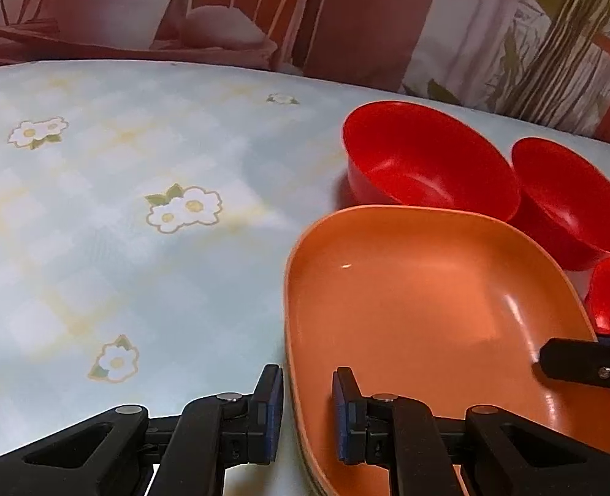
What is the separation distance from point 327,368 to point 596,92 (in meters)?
0.53

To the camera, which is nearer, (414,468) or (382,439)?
(414,468)

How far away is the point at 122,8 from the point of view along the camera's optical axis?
0.39 metres

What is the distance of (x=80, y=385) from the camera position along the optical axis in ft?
0.60

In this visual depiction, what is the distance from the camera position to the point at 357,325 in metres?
0.20

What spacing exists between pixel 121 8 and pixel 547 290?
0.44m

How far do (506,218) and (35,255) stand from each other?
26.5 centimetres

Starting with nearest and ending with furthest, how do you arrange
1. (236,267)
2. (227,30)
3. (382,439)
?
(382,439)
(236,267)
(227,30)

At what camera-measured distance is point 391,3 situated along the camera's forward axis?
418 millimetres

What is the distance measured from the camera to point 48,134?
282 millimetres

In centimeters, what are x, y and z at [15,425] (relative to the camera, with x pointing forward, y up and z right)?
(16.1, -7.6, -12.8)

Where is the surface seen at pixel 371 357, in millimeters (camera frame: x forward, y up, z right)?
(189, -46, 28)

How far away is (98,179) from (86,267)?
0.227ft

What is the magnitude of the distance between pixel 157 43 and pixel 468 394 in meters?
0.43

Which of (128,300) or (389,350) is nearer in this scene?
(389,350)

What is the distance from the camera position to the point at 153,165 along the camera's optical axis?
28.1cm

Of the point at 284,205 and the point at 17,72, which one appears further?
the point at 17,72

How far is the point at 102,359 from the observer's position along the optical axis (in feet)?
0.63

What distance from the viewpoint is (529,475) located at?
6.2cm

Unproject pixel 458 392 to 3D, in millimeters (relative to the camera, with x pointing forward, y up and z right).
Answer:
(186, -63, 67)

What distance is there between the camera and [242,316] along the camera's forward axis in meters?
0.22

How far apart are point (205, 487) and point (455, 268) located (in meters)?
0.18

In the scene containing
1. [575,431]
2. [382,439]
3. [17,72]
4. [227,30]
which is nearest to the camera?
[382,439]
